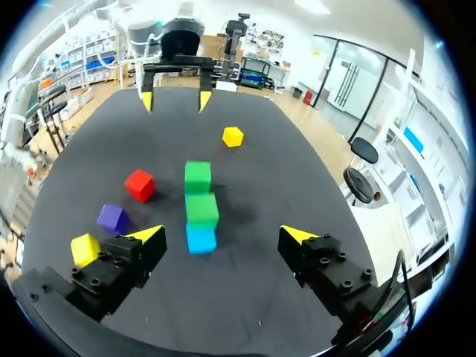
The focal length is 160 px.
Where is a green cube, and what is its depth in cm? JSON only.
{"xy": [197, 171], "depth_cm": 18.5}
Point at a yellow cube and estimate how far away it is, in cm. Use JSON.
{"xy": [233, 135], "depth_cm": 31.0}
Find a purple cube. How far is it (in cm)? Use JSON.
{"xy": [113, 219], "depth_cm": 14.3}
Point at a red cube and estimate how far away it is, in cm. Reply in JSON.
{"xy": [139, 184], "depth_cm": 18.7}
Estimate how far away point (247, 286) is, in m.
0.15
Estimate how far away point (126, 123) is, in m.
0.32
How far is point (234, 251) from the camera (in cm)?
18.4
